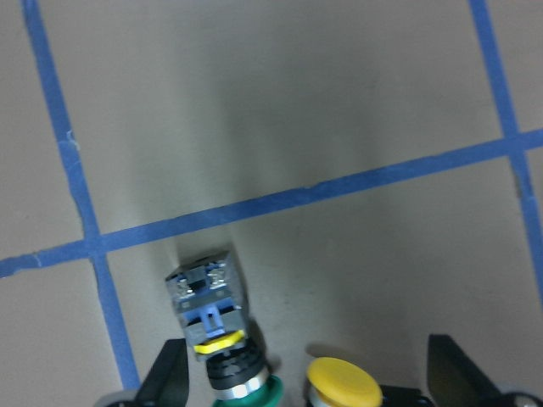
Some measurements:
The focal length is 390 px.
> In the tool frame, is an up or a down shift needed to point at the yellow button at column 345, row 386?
down
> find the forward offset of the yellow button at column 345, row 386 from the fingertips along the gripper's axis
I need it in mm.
29 millimeters
